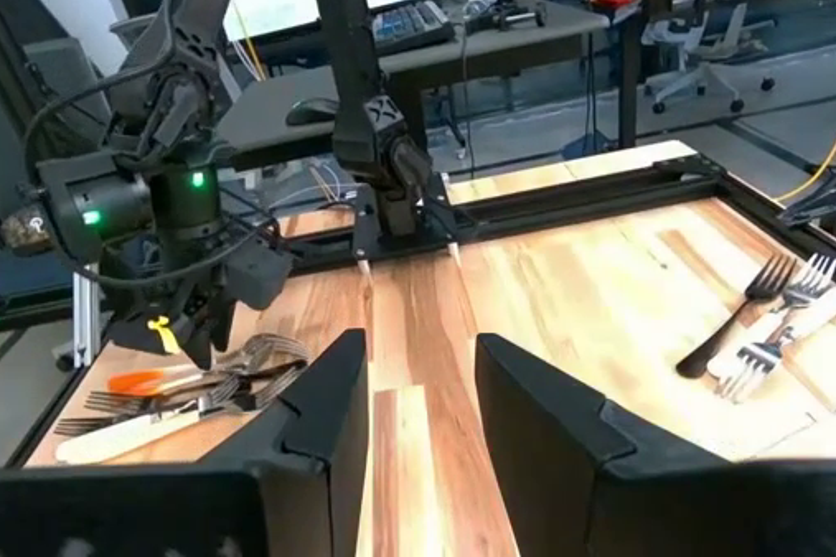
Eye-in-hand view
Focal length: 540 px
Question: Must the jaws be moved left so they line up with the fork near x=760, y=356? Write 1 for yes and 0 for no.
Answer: 0

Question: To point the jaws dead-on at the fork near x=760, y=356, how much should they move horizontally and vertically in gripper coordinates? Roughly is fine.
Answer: right by 10 inches; down by 6 inches

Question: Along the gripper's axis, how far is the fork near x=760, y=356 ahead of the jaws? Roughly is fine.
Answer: 10 inches

